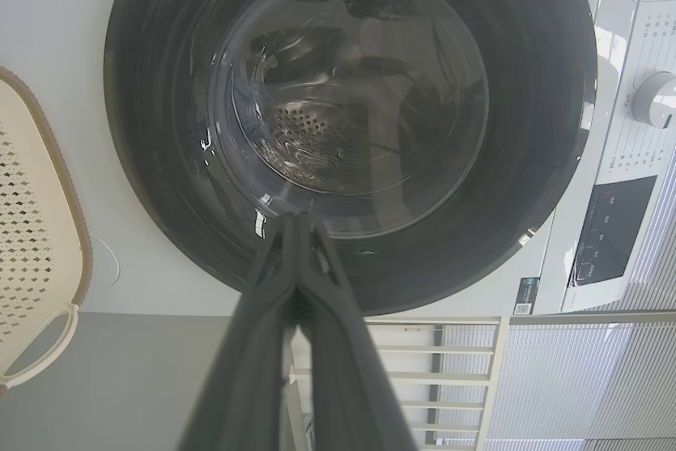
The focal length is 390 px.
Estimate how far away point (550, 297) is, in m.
0.471
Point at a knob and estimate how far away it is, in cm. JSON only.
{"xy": [661, 103], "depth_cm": 37.5}
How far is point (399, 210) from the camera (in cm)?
47.5
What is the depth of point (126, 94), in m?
0.406
